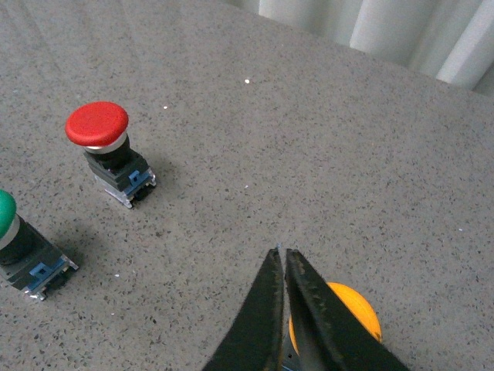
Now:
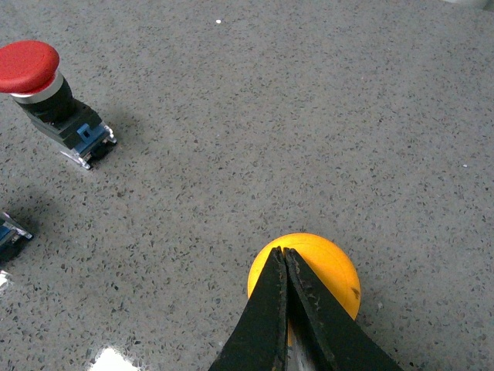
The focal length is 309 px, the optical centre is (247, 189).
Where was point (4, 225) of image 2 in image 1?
[61, 257]
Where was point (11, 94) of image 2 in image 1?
[87, 146]
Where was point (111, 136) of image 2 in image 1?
[152, 180]
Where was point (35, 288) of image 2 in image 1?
[80, 317]
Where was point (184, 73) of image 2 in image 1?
[216, 126]
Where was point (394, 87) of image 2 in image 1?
[399, 154]
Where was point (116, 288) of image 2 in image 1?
[155, 322]
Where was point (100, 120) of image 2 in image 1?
[148, 166]
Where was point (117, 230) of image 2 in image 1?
[156, 267]
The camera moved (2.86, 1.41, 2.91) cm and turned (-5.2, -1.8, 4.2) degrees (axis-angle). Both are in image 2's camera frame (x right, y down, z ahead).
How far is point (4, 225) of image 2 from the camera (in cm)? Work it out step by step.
Same point in image 1: (61, 257)
Lens distortion: small
Corrected for the turn = (61, 257) rotated by (5.2, 1.8, -4.2) degrees = (81, 240)
Shift in x = 81 − 4 = 77 px
Pixels from centre = 81 − 247 = -166 px
Depth = (focal length × move right − pixels from centre × move ahead) / shift = (309 × 2.86 − (-166) × 2.91) / 77 = (883.74 − (-483.06)) / 77 = 1366.8 / 77 = 17.8 cm
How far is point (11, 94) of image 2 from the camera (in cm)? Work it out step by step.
Same point in image 1: (87, 146)
Lens distortion: small
Corrected for the turn = (87, 146) rotated by (5.2, 1.8, -4.2) degrees = (93, 129)
Shift in x = 93 − 11 = 82 px
Pixels from centre = 93 − 247 = -154 px
Depth = (focal length × move right − pixels from centre × move ahead) / shift = (309 × 2.86 − (-154) × 2.91) / 82 = (883.74 − (-448.14)) / 82 = 1331.88 / 82 = 16.2 cm
